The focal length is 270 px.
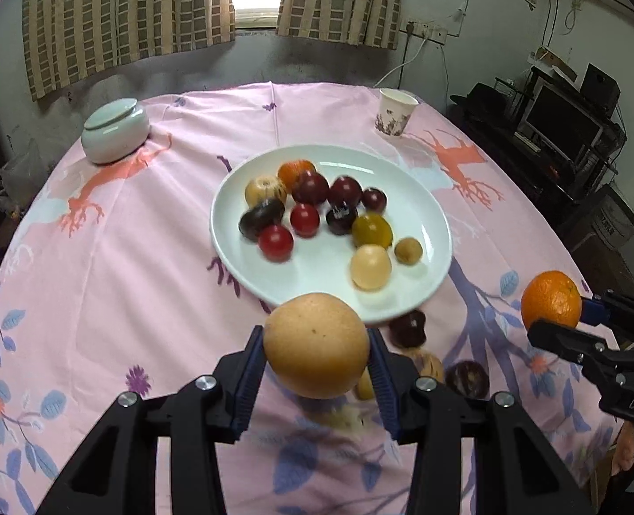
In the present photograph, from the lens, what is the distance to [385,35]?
74.9 centimetres

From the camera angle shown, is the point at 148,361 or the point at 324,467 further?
the point at 148,361

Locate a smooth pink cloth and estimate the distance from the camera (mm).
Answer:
[137, 269], 238 mm

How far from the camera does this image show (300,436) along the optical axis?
0.550 ft

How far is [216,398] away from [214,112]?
1.750 feet

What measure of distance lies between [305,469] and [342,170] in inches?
13.24

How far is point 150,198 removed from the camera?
0.985 feet

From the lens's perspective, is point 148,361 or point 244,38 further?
point 244,38

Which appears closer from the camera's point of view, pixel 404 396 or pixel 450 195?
pixel 404 396

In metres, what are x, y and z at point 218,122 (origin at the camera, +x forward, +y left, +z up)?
(0.430, 0.178, 0.246)

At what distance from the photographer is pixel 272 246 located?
0.243 metres

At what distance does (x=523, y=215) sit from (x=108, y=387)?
0.584m

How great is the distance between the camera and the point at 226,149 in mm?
377

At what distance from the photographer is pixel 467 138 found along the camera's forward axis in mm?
502

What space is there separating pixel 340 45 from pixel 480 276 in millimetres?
1071

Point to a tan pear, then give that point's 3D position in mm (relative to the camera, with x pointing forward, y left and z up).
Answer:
[316, 345], at (96, 0, -32)

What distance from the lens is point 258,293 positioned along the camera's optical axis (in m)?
0.202

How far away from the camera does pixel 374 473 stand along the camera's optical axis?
0.496ft

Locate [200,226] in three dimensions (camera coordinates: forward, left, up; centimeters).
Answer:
(27.6, 12.7, 3.4)
